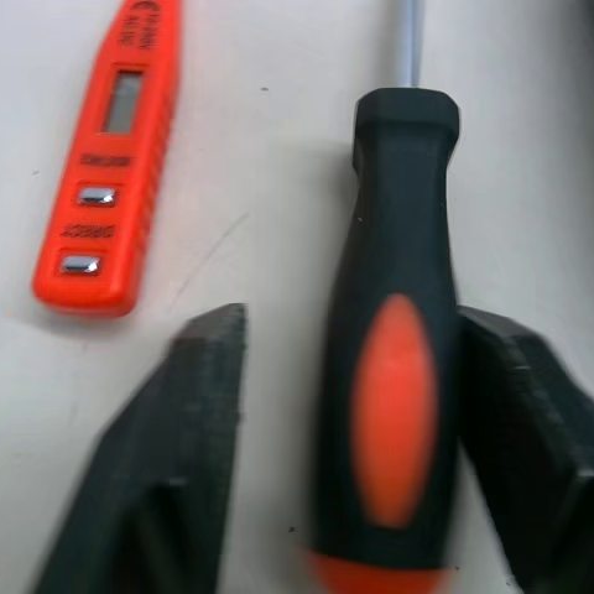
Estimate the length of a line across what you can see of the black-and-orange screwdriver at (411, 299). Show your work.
True size: about 2.4 cm
Opposite edges: (333, 294), (457, 302)
Apparent size = sqrt((457 - 333)^2 + (302 - 294)^2) = 124 px
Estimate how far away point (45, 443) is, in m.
0.10
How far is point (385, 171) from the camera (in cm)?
10.2
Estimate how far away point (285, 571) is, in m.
0.08
